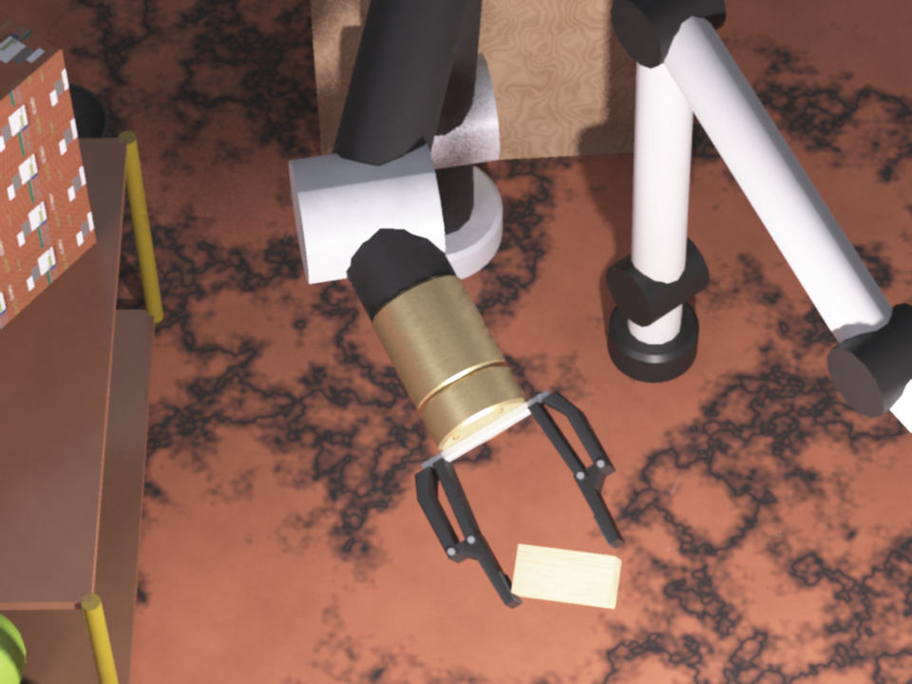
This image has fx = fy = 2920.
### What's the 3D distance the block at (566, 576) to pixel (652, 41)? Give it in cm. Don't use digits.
Thirty-seven centimetres

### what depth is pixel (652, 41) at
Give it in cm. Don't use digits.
One hundred ninety-six centimetres

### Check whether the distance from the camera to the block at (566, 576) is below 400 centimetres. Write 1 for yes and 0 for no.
1

